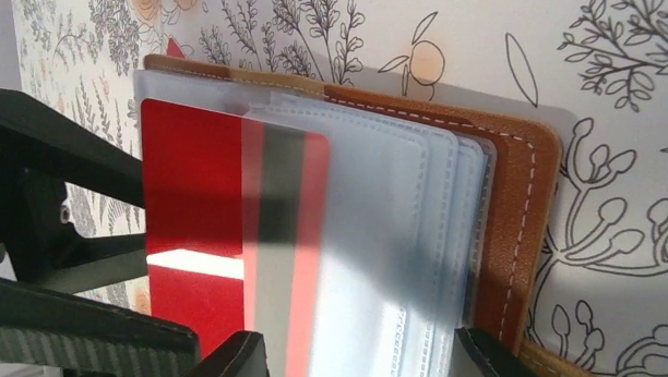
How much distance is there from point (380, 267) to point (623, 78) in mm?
60

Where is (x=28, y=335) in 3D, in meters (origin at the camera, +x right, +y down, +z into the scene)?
(-0.055, 0.026, 0.086)

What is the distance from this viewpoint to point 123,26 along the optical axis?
23.3 cm

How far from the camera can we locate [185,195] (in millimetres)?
126

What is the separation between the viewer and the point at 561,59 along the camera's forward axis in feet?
0.247

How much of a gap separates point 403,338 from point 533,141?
52mm

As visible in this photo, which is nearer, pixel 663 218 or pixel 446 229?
pixel 663 218

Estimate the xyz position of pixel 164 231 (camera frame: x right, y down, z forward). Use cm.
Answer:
(-4.7, 1.2, 13.1)

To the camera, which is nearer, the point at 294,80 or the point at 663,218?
the point at 663,218

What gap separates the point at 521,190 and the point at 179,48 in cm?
15.3

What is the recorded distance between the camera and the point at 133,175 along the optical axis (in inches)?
5.45

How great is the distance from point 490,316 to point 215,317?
8.2 centimetres

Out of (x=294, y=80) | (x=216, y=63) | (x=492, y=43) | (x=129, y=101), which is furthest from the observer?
(x=129, y=101)

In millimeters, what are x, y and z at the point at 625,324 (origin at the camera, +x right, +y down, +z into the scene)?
(48, 22, 74)

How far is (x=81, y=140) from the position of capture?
140mm

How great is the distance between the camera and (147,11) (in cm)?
20.8

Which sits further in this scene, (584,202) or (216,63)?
(216,63)

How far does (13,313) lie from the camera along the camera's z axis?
0.282 feet

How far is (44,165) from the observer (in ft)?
0.451

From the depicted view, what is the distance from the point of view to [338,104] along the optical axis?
116 millimetres

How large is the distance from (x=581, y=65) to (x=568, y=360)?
52 millimetres

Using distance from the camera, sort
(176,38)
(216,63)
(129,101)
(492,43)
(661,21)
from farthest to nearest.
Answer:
(129,101) → (176,38) → (216,63) → (492,43) → (661,21)

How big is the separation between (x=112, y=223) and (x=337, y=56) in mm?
245
